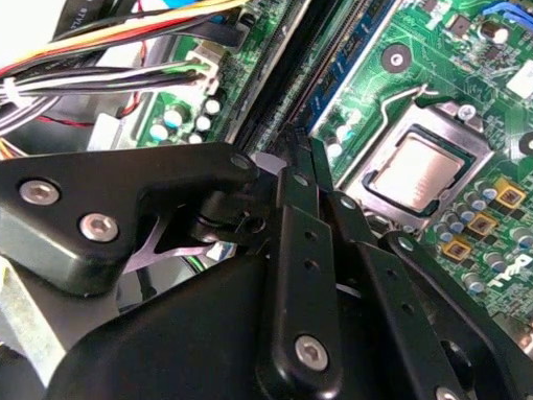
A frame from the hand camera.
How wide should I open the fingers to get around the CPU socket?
Looks like 5.6 centimeters.
